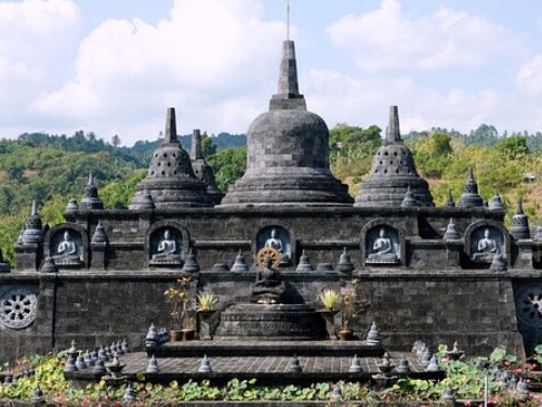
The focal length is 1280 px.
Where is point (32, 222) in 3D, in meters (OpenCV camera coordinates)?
(-8.39, 0.67, 45.04)

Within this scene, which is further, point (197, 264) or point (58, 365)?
point (197, 264)

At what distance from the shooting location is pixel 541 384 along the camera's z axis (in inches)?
1365

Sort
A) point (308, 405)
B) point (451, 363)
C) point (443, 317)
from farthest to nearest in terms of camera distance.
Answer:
1. point (443, 317)
2. point (451, 363)
3. point (308, 405)

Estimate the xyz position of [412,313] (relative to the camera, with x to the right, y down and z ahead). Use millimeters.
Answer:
(4323, 3350, 38963)

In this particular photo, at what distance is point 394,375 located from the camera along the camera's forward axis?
2856cm

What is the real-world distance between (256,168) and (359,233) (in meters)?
5.22

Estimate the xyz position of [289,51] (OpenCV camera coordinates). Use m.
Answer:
(0.67, -5.53, 46.47)

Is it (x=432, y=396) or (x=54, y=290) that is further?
(x=54, y=290)

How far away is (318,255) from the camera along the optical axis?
1667 inches

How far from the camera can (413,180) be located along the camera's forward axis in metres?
46.9

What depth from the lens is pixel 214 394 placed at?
2833 centimetres

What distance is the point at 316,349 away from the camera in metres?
33.5

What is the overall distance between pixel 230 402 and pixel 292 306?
7606mm

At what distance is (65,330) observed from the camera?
39.9m

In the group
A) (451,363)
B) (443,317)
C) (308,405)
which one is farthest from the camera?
(443,317)

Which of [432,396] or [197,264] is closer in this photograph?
[432,396]

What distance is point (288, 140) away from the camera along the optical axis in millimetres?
45531

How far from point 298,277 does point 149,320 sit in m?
4.87

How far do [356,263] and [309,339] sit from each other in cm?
715

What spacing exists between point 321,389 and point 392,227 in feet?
46.0

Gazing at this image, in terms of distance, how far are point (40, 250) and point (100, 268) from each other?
9.14ft

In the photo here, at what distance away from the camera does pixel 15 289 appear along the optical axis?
4076cm
